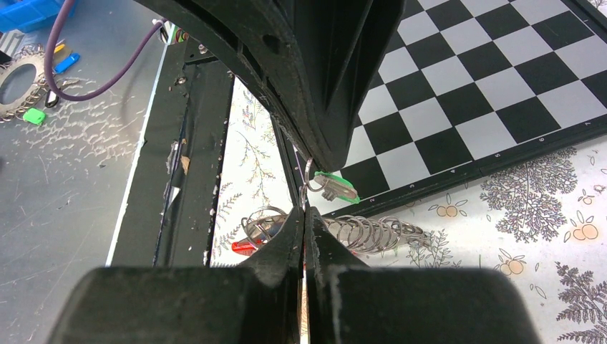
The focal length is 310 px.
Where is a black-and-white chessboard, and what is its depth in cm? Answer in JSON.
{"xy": [466, 100], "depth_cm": 27.9}
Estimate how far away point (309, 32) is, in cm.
10.1
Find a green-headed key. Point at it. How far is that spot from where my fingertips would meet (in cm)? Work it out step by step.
Where the fingertips would meet: at (304, 213), depth ≈ 14.9 cm
Green-headed key: at (336, 188), depth ≈ 15.9 cm
Ahead = object depth − fingertip depth = 15.9 − 14.9 = 1.0 cm
Right of the fingertips ≈ 1.6 cm
Down from the fingertips ≈ -1.2 cm
Total distance = √(ahead² + right² + down²) = √(1.0² + 1.6² + (-1.2)²) = 2.2 cm
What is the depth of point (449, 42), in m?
0.308
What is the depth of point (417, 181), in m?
0.263
